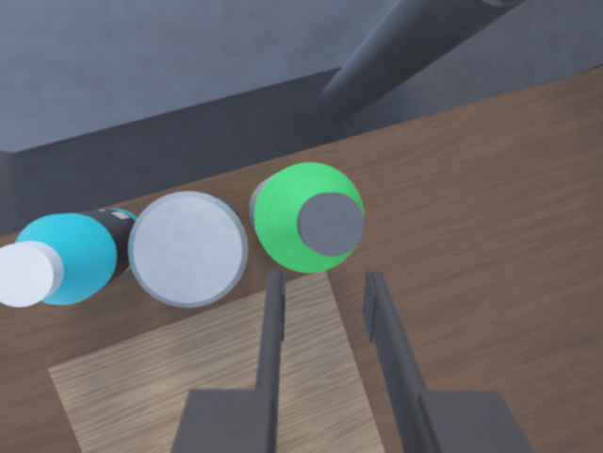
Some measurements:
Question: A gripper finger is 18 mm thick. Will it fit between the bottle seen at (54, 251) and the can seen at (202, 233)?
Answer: no

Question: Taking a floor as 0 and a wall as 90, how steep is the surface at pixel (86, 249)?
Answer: ~67 deg

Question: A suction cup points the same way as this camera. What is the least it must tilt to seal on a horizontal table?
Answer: ~9 deg

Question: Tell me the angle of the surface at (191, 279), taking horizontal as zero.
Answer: ~0 deg

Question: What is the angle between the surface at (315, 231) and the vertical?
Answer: ~90 deg

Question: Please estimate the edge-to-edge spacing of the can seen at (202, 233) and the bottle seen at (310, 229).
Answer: ~7 mm

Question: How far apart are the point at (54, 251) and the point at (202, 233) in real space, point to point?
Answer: ~82 mm

